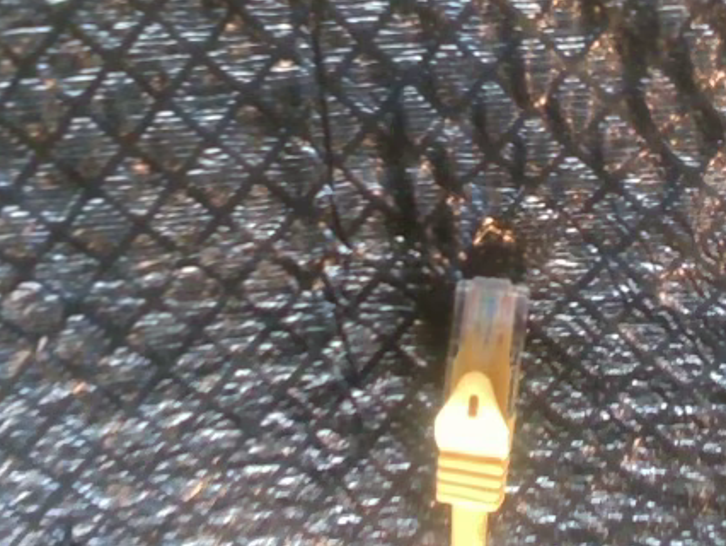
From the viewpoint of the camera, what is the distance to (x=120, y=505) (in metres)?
0.177

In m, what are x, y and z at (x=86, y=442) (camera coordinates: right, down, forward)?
(-0.046, 0.028, 0.174)

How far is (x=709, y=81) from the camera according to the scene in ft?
0.525

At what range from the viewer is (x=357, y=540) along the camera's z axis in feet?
0.596

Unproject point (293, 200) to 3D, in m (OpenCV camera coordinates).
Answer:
(-0.011, -0.011, 0.163)

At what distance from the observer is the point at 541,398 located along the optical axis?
0.575 feet

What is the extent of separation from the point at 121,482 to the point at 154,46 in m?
0.072

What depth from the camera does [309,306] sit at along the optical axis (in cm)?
16.9

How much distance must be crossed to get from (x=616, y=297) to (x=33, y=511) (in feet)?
0.342

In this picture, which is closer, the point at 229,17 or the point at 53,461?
the point at 229,17

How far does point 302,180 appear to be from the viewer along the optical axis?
16.2 centimetres

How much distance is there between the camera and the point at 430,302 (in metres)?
0.170

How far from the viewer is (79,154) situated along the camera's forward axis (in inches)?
6.25

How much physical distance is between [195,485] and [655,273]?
0.085m

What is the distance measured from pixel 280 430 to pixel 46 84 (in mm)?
66

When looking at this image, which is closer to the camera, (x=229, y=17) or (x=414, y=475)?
(x=229, y=17)

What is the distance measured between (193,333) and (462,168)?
51mm

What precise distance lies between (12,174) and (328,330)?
5.4 cm

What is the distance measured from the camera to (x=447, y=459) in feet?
0.550

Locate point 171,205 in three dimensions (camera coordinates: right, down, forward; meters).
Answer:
(-0.030, -0.010, 0.162)
